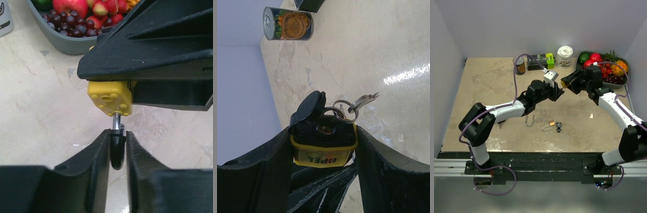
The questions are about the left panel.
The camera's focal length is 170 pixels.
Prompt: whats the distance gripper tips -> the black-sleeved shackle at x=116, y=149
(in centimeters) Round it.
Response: 3 centimeters

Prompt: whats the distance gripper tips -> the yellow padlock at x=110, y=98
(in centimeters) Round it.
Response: 5 centimeters

